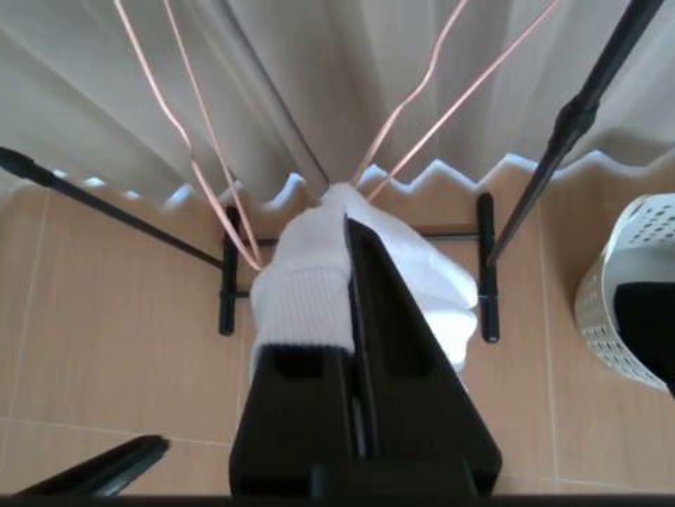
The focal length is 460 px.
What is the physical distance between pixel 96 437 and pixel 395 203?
3.876 ft

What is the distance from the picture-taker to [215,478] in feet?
4.22

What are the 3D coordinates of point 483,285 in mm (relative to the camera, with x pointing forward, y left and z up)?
(1259, -386, -84)

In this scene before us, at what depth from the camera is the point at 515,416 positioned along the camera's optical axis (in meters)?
1.18

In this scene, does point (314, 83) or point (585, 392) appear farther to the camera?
point (585, 392)

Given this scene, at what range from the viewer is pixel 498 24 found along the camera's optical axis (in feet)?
2.35

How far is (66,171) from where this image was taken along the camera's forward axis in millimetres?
1279

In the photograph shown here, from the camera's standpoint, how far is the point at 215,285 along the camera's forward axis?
1.44 metres

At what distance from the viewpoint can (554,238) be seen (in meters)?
1.27

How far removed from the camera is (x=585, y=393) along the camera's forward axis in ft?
3.83

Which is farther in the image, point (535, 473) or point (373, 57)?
point (535, 473)

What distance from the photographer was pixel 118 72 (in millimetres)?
840

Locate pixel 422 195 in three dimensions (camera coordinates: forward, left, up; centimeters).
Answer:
(137.7, -24.9, 17.1)

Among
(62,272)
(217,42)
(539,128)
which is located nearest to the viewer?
(217,42)

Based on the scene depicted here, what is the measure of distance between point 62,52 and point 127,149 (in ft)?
1.41

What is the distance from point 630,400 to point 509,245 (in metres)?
0.46

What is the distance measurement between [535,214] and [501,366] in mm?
423

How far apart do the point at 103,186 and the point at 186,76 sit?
3.102 ft

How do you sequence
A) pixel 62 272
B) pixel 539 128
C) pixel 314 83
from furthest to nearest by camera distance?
pixel 62 272 → pixel 539 128 → pixel 314 83

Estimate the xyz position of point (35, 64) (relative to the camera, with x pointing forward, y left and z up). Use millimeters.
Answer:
(831, 574, 361)

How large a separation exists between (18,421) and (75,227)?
0.69 m

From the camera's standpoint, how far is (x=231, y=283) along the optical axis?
139.7 cm

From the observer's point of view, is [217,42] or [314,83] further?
[314,83]
